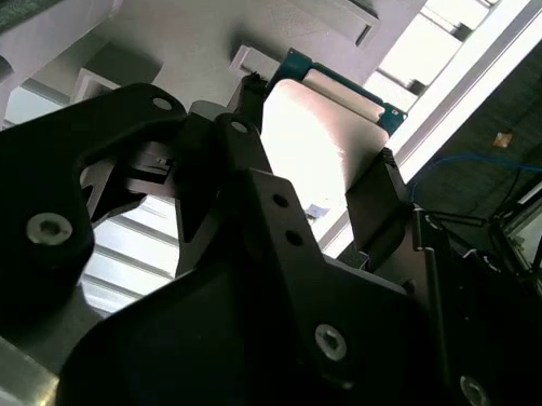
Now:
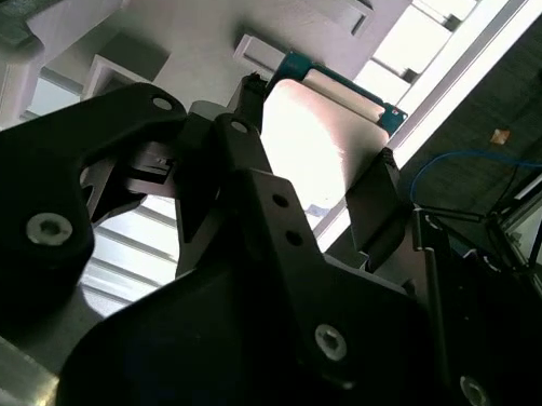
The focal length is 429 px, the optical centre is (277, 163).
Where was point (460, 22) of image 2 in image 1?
[471, 31]
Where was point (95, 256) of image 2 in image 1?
[87, 272]
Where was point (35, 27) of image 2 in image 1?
[3, 47]
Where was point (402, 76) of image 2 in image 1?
[408, 87]
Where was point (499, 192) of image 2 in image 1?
[501, 196]
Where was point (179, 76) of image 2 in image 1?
[173, 88]
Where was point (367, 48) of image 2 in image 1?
[372, 59]
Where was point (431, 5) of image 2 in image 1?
[440, 14]
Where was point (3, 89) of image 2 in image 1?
out of view
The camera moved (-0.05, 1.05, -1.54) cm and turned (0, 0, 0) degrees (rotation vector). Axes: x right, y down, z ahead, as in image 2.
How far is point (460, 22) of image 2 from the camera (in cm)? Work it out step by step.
In image 1: (471, 31)
Lens distortion: small
With the camera's turn undone = (471, 31) rotated by (0, 0, 0) degrees = (471, 31)
Disparity in x = 471 - 460 = 11 px
Pixels from centre = 471 - 277 = 194 px
Depth = (focal length · move right - pixels from centre · move ahead) / disparity = (429 · (-0.05) - 194 · (-1.54)) / 11 = (-21.45 - (-298.76)) / 11 = 277.31 / 11 = 25.2 cm
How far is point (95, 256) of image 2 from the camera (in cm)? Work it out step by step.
In image 1: (87, 272)
Lens distortion: small
With the camera's turn undone = (87, 272) rotated by (0, 0, 0) degrees = (87, 272)
Disparity in y = 272 - 256 = 16 px
Pixels from centre = 272 - 163 = 109 px
Depth = (focal length · move down - pixels from centre · move ahead) / disparity = (429 · 1.05 - 109 · (-1.54)) / 16 = (450.45 - (-167.86)) / 16 = 618.31 / 16 = 38.6 cm
